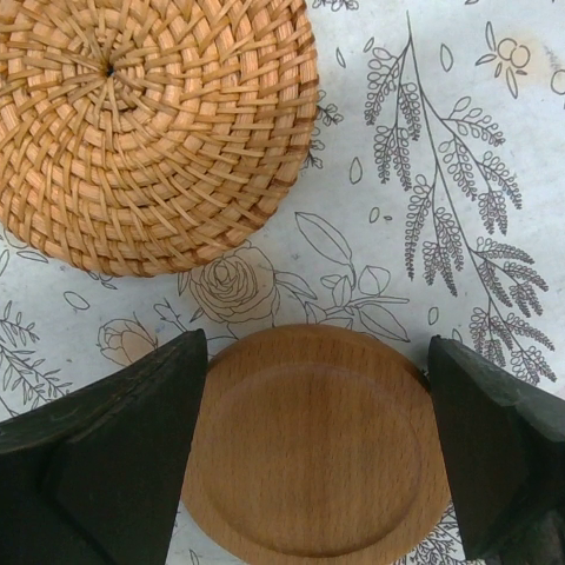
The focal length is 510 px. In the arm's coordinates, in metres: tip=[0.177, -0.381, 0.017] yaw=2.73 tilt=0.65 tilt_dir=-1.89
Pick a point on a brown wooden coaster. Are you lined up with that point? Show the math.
Brown wooden coaster: at (314, 487)
Where the gripper would land if it went straight down: (318, 351)
Error right in the picture ≈ 0.000 m
Error up in the picture ≈ -0.039 m
Picture right, in the arm's axes = (cos(yaw), sin(yaw)) = (cos(2.73), sin(2.73)) = (-0.916, 0.400)
Picture up, in the arm's axes = (-sin(yaw), cos(yaw)) = (-0.400, -0.916)
Move = error right × picture right + error up × picture up = 0.000 × (-0.916, 0.400) + (-0.039) × (-0.400, -0.916) = (0.016, 0.036) m
New position = tip + move = (0.177, -0.381) + (0.016, 0.036) = (0.193, -0.345) m
Distance to move = √(0.016² + 0.036²) = 0.039 m
Lined up (within 0.02 m)? 0.039 ≥ 0.02, so no
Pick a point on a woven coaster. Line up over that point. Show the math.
Woven coaster: at (120, 111)
Where the gripper would land if it went straight down: (318, 351)
Error right in the picture ≈ -0.053 m
Error up in the picture ≈ 0.067 m
Picture right, in the arm's axes = (cos(yaw), sin(yaw)) = (cos(2.73), sin(2.73)) = (-0.916, 0.400)
Picture up, in the arm's axes = (-sin(yaw), cos(yaw)) = (-0.400, -0.916)
Move = error right × picture right + error up × picture up = -0.053 × (-0.916, 0.400) + 0.067 × (-0.400, -0.916) = (0.022, -0.083) m
New position = tip + move = (0.177, -0.381) + (0.022, -0.083) = (0.199, -0.464) m
Distance to move = √(0.022² + (-0.083)²) = 0.086 m
Lined up to begin with (within 0.02 m)? 0.086 ≥ 0.02, so no
